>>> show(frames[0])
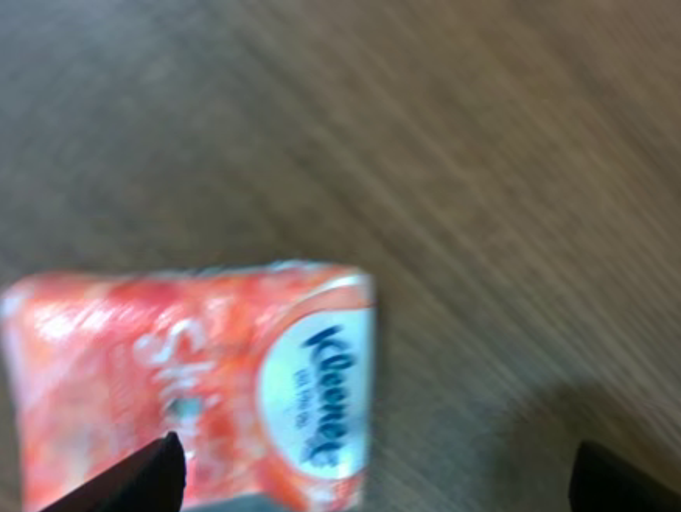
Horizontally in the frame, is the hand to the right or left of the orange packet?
Right
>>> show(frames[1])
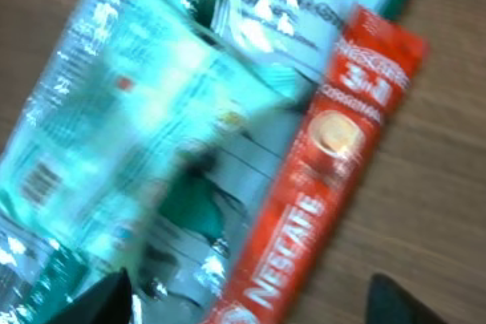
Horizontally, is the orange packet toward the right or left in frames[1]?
Right
